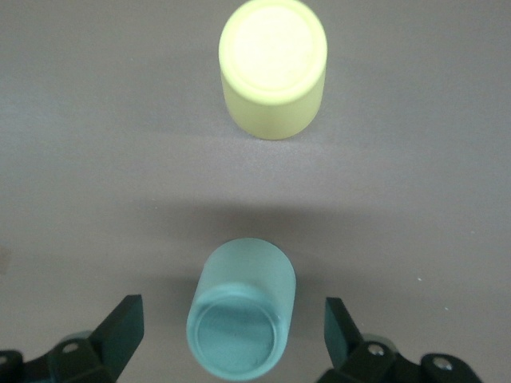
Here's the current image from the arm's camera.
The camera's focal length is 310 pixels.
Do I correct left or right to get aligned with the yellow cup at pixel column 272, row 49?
right
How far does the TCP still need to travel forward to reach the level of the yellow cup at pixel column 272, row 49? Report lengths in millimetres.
around 9 millimetres
